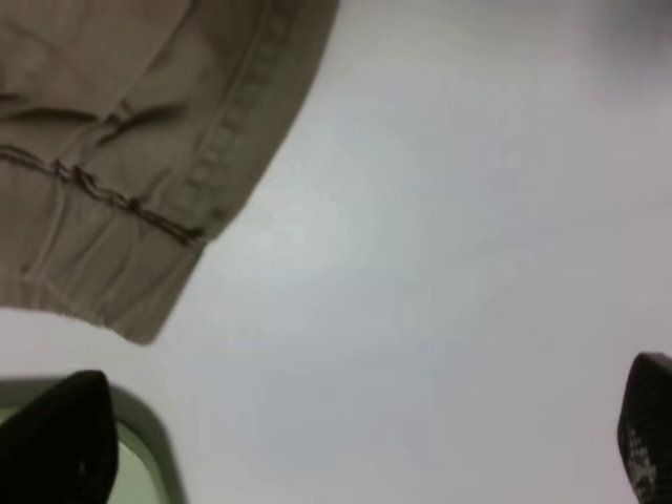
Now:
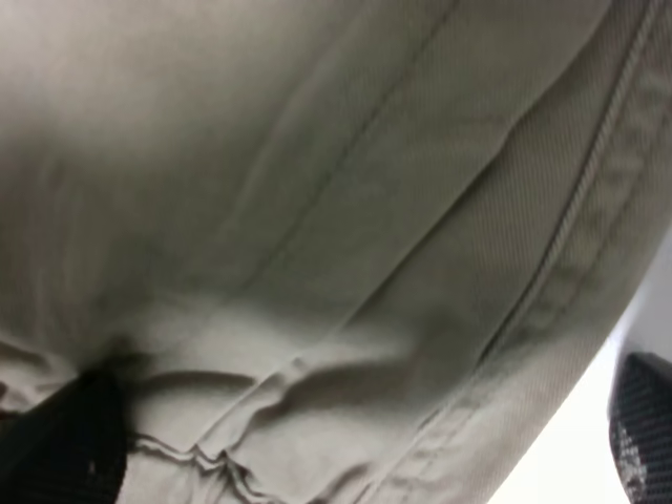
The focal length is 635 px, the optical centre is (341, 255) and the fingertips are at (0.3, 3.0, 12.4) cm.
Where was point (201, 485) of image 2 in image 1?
[62, 188]
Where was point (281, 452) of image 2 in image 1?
[116, 160]
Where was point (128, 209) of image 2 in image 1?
out of view
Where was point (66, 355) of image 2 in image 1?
out of view
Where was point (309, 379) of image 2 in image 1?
[135, 118]
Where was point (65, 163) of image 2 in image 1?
out of view
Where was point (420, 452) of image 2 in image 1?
[204, 160]
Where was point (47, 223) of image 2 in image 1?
out of view
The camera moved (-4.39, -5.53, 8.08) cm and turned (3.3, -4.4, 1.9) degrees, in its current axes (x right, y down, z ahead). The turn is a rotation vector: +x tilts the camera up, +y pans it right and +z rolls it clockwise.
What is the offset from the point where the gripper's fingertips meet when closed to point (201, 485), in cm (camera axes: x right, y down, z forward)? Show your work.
In image 1: (62, 188)
Lens distortion: small
Corrected for the turn = (62, 188) rotated by (-3.3, 4.4, -1.9) degrees = (118, 234)
Parallax in y = 234 - 485 = -251 px
Pixels from centre = 234 - 255 = -21 px
Depth = (focal length * move down - pixels from centre * move ahead) / parallax = (635 * (-5.53) - (-21) * 8.08) / (-251) = (-3511.55 - (-169.68)) / (-251) = -3341.87 / (-251) = 13.3 cm
Right of the camera = (x - centre x) * depth / focal length = (201 - 341) * 13.3 / 635 = -2.9 cm
Down from the camera = (y - centre y) * depth / focal length = (485 - 255) * 13.3 / 635 = 4.8 cm
Offset = (right, down, depth) - fingertips = (-2.9, 4.8, 13.3) - (0.3, 3.0, 12.4) = (-3.2, 1.8, 0.9) cm
Would the fingertips close on that exact spot? no
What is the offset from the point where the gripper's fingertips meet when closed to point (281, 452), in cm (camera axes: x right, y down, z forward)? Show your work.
In image 1: (116, 160)
Lens distortion: small
Corrected for the turn = (116, 160) rotated by (-3.3, 4.4, -1.9) degrees = (168, 205)
Parallax in y = 205 - 452 = -247 px
Pixels from centre = 205 - 255 = -50 px
Depth = (focal length * move down - pixels from centre * move ahead) / parallax = (635 * (-5.53) - (-50) * 8.08) / (-247) = (-3511.55 - (-404)) / (-247) = -3107.55 / (-247) = 12.6 cm
Right of the camera = (x - centre x) * depth / focal length = (281 - 341) * 12.6 / 635 = -1.2 cm
Down from the camera = (y - centre y) * depth / focal length = (452 - 255) * 12.6 / 635 = 3.9 cm
Offset = (right, down, depth) - fingertips = (-1.2, 3.9, 12.6) - (0.3, 3.0, 12.4) = (-1.5, 0.9, 0.2) cm
Would the fingertips close on that exact spot? yes
